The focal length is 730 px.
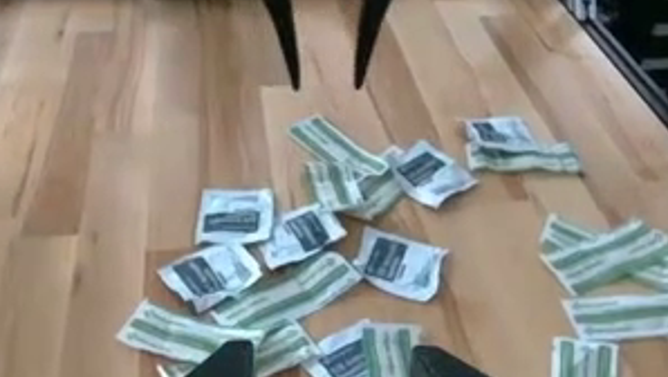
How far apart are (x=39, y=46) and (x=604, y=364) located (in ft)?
1.781

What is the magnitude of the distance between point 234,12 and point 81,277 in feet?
1.228

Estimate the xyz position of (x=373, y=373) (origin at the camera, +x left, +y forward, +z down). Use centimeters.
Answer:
(-2.1, 38.6, 10.0)

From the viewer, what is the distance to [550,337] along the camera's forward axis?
416 mm

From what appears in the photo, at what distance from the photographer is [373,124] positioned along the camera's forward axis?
0.581 metres

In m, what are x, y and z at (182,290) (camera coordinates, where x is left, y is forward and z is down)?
(0.091, 0.426, 0.061)

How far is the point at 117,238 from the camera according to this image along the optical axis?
461 millimetres

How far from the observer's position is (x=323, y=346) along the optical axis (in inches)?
15.70

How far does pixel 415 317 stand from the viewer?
16.62 inches

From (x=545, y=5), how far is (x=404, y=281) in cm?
43.4

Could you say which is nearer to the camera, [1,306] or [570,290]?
[1,306]

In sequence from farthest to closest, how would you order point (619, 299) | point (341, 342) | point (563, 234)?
point (563, 234) → point (619, 299) → point (341, 342)

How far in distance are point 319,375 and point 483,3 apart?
0.502m

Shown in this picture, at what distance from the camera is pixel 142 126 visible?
1.849ft

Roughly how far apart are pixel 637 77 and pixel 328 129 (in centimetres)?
28.6

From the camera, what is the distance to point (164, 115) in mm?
579

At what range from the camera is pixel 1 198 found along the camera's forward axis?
0.488m

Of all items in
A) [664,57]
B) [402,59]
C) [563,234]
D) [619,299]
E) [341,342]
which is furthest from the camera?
[664,57]

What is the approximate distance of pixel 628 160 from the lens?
0.560m

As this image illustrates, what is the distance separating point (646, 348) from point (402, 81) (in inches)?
12.20

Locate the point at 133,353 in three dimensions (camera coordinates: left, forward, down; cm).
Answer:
(11.1, 38.8, 9.1)

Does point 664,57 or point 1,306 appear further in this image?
point 664,57

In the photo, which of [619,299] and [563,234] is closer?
[619,299]
